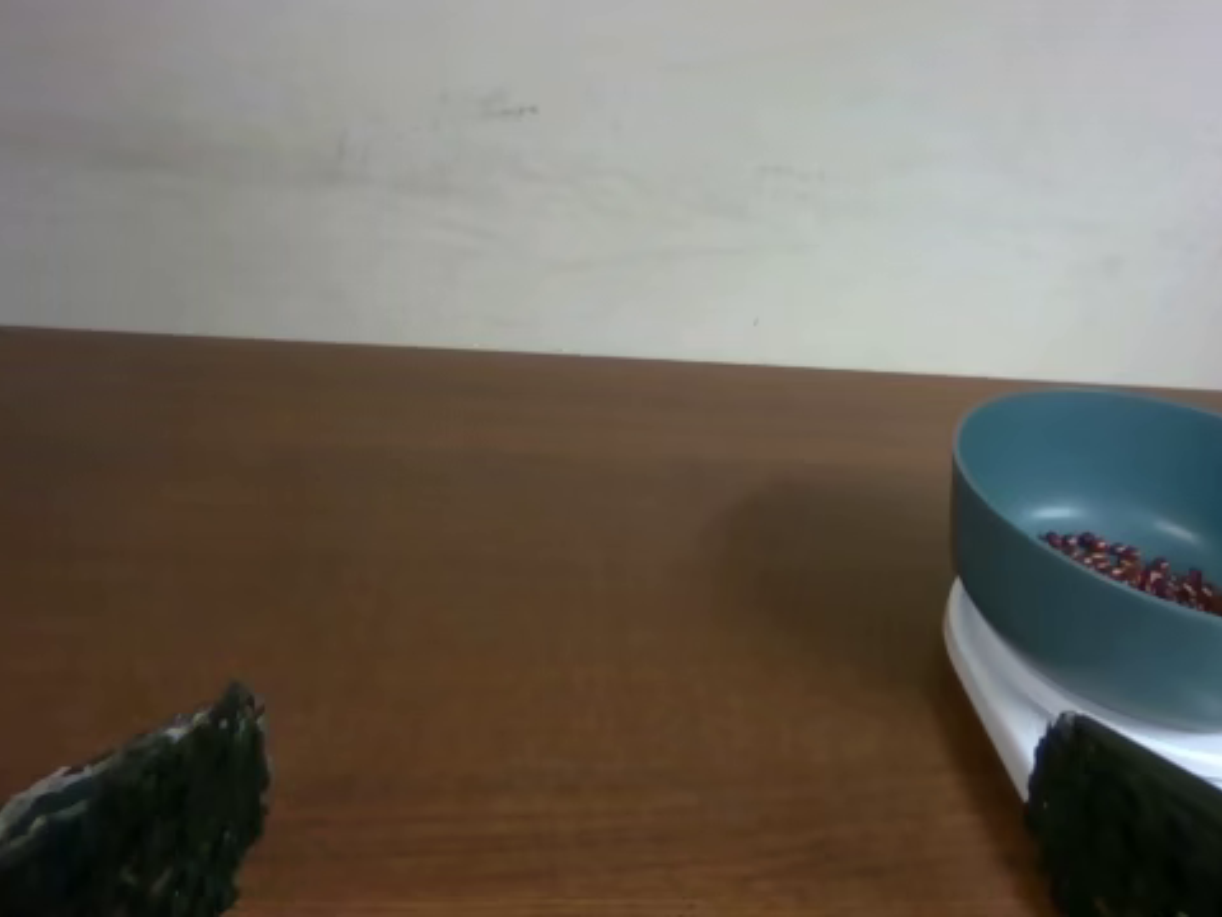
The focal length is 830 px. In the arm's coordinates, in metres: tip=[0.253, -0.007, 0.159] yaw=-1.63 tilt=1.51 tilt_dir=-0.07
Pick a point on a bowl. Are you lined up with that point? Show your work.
Bowl: pixel (1195, 551)
Going straight down, the gripper lands: below the image
Error right in the image ~ 0.251 m
Error up in the image ~ 0.237 m
Image right, in the arm's axes = (cos(yaw), sin(yaw)) = (cos(-1.63), sin(-1.63)) = (-0.059, -0.998)
Image up, in the arm's axes = (-sin(yaw), cos(yaw)) = (0.998, -0.059)
Move = error right * image right + error up * image up = 0.251 * (-0.059, -0.998) + 0.237 * (0.998, -0.059) = (0.222, -0.264) m
Goal = tip + move = (0.253, -0.007) + (0.222, -0.264) = (0.475, -0.271) m
Distance to move = sqrt(0.222**2 + (-0.264)**2) = 0.345 m
Lined up (within 0.02 m)? 0.345 >= 0.02, so no
